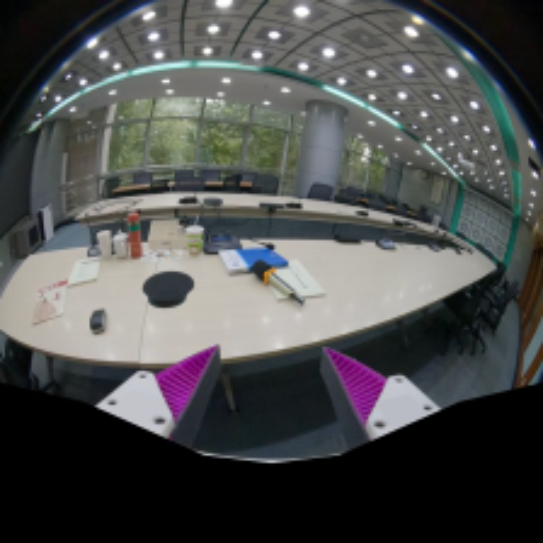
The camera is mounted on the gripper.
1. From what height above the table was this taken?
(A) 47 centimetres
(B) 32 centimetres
(A)
